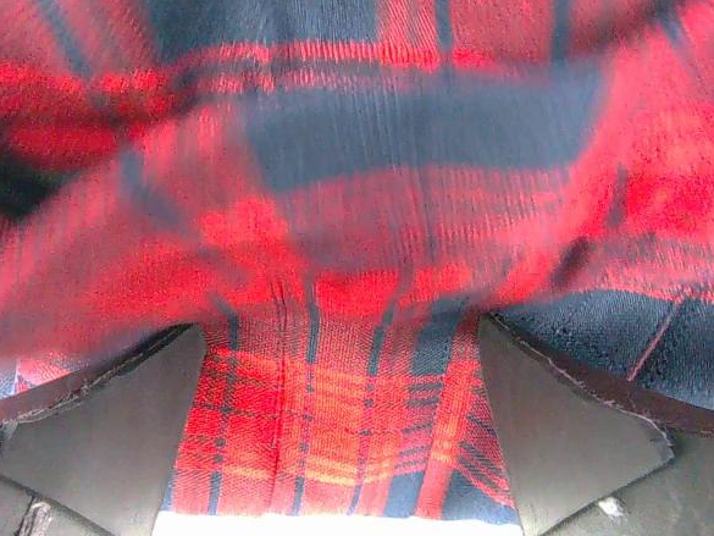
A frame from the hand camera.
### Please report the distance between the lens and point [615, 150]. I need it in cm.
12.4

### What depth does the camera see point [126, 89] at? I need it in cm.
12.2

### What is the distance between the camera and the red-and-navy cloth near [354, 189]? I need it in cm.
12.6

